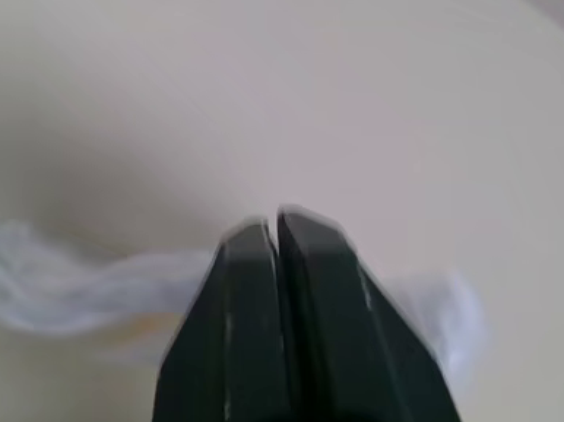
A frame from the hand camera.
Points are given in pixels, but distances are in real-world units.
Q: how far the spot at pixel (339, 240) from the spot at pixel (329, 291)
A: 12 mm.
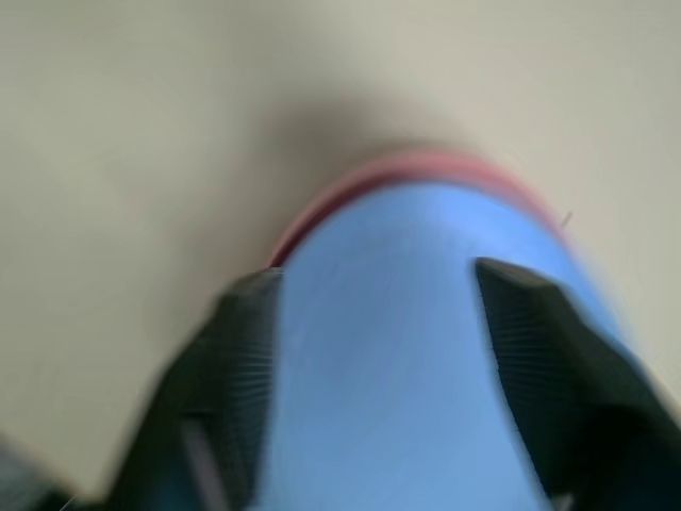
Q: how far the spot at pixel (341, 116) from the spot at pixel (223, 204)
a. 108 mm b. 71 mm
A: b.
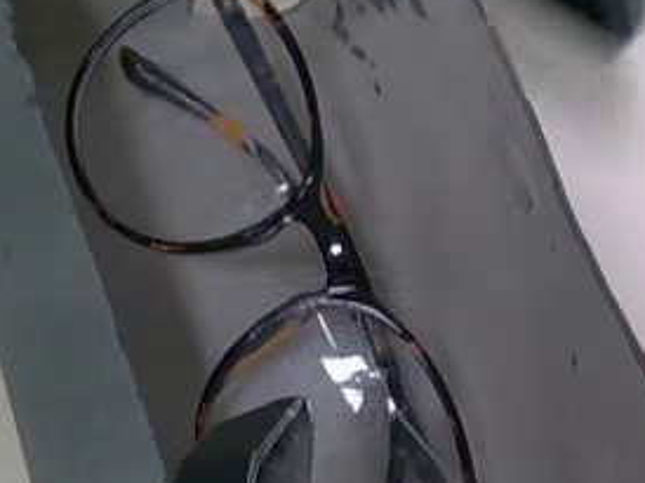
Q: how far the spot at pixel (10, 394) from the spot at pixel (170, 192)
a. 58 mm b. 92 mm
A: a.
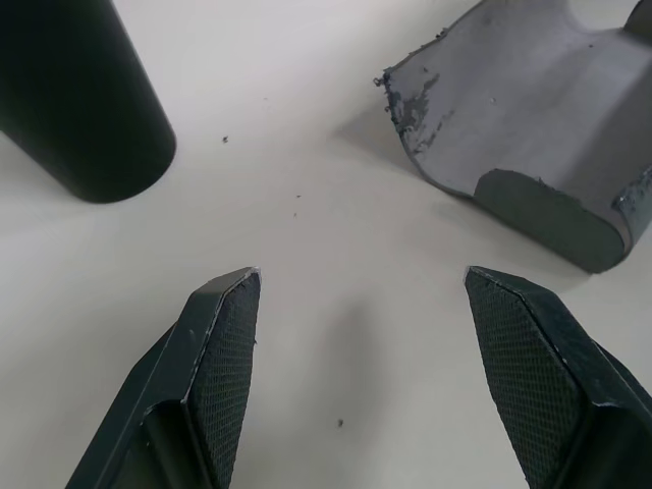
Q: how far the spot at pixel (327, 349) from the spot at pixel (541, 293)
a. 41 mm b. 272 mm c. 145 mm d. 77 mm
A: d.
